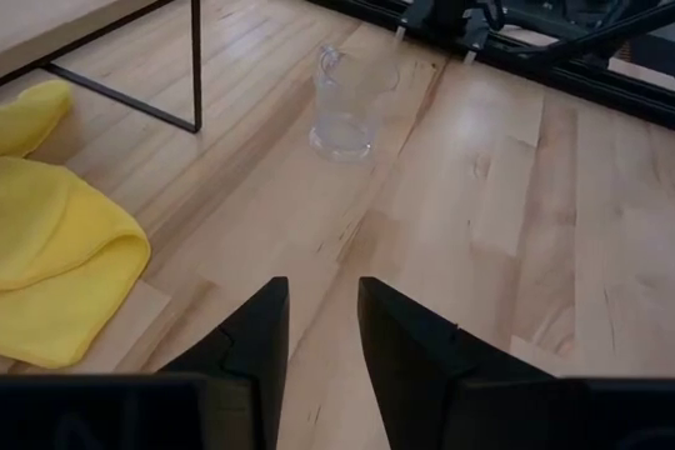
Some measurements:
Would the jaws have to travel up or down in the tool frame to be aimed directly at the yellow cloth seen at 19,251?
It's down.

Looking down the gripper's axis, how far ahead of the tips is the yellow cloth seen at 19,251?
14.8 centimeters or so.

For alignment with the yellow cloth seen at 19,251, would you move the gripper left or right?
For the yellow cloth seen at 19,251, it's left.

